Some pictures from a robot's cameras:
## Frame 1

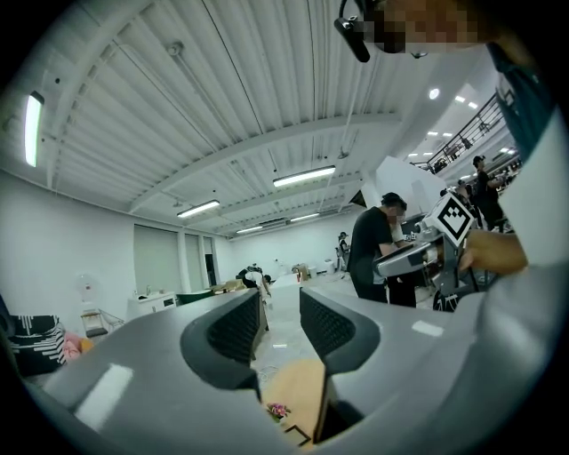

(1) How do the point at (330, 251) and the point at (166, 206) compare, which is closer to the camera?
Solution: the point at (166, 206)
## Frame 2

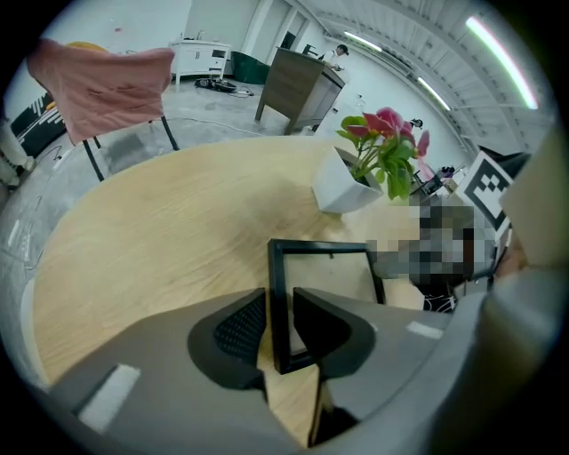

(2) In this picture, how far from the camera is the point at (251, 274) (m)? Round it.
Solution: 0.1 meters
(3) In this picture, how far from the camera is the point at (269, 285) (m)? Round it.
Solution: 0.1 meters
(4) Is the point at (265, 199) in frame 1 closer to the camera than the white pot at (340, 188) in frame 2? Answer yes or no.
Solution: no
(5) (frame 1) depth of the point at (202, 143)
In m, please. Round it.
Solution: 1.5 meters
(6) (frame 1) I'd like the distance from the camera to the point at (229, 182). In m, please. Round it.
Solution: 2.6 meters
